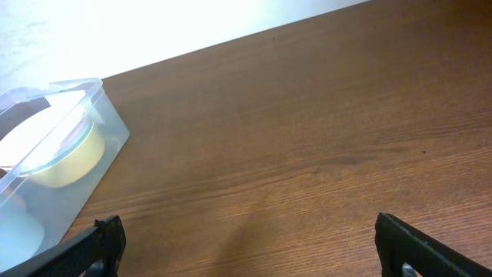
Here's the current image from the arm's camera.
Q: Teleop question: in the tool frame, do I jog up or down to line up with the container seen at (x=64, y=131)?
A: Down.
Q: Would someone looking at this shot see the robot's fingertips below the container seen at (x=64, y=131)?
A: Yes.
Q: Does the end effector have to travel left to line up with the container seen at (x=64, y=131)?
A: Yes.
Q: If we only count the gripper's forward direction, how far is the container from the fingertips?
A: Around 18.2 cm.
